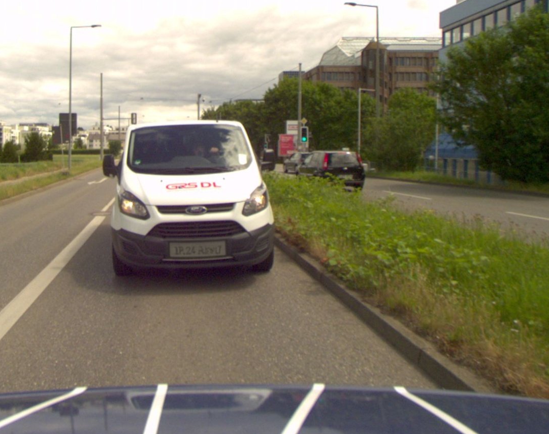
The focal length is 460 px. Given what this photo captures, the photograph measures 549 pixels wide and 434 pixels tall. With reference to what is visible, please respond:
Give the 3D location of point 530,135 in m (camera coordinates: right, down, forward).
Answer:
(7.68, -2.72, 16.77)

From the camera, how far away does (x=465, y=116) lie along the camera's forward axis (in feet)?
63.5

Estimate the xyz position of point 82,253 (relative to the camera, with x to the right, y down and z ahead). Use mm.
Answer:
(-3229, 635, 7296)

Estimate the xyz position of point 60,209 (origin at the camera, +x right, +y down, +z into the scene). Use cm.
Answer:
(-619, -15, 1235)

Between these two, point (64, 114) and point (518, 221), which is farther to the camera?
point (64, 114)

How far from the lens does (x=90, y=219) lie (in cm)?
1071

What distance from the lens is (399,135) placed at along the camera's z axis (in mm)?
25316

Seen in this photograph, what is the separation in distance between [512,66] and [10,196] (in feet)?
61.7

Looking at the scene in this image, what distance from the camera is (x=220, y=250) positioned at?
5.12m

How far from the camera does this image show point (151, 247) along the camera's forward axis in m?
4.99

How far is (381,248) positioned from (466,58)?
14994 millimetres

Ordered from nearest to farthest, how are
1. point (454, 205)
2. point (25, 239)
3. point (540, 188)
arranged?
point (25, 239) < point (454, 205) < point (540, 188)

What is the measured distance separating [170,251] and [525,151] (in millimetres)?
15823

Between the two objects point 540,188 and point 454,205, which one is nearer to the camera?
point 454,205

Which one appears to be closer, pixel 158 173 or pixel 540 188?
pixel 158 173

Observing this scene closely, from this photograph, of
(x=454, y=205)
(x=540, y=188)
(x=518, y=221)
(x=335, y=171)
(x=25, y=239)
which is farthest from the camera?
(x=540, y=188)

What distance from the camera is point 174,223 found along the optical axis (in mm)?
5067

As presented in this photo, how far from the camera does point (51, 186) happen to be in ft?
60.3

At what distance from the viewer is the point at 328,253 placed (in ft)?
20.2

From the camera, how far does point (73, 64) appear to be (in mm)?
28113

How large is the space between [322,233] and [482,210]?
7.78 meters

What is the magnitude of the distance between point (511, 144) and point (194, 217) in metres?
16.1

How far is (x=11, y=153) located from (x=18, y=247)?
6287 centimetres
